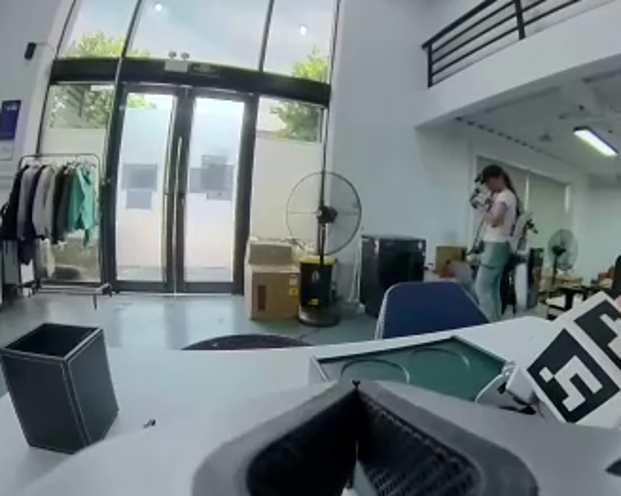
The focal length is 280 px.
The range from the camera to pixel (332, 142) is 347.3 centimeters.
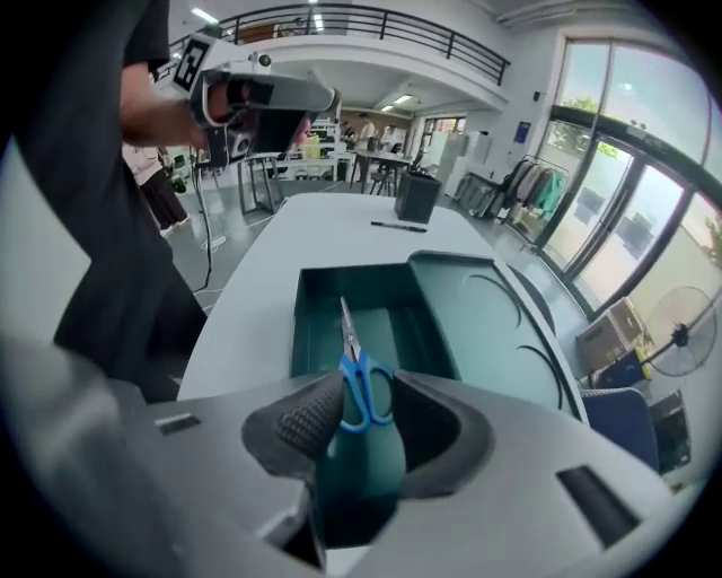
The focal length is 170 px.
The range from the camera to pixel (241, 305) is 20.8 centimeters.
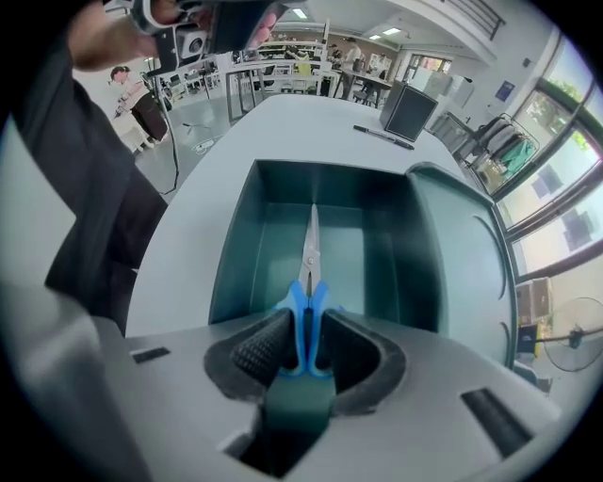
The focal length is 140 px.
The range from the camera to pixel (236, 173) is 17.2 centimeters.
